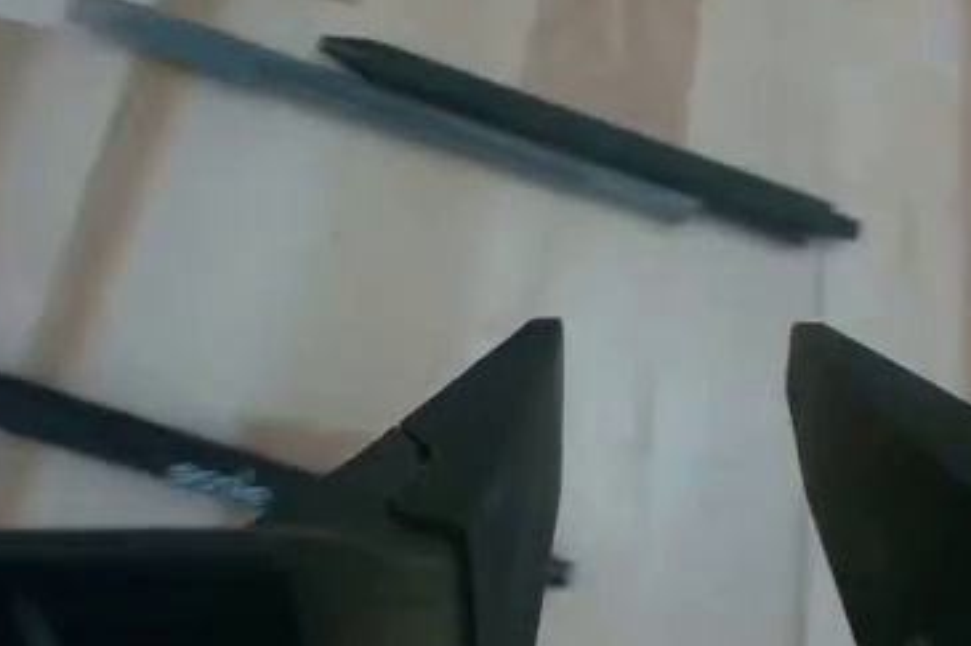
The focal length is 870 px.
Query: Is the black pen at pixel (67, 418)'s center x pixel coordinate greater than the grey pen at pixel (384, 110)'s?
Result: no
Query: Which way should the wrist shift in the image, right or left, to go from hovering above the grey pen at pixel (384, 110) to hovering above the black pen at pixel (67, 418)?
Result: left
